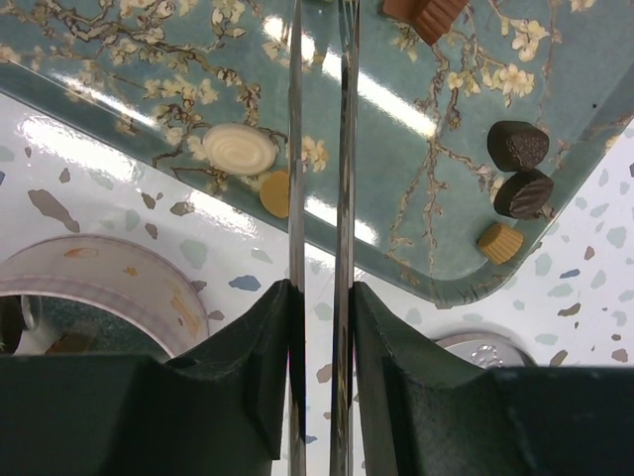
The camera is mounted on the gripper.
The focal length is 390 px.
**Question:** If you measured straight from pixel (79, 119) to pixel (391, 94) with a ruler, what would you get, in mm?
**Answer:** Around 162 mm.

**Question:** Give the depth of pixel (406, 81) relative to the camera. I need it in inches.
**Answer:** 8 in.

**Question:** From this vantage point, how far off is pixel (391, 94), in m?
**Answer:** I'd estimate 0.22 m.

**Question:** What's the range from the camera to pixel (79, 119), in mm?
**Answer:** Pixel (79, 119) sits about 191 mm away.

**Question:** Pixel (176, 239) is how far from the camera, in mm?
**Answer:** Roughly 233 mm.

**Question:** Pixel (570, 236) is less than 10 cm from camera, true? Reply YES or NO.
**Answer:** NO.

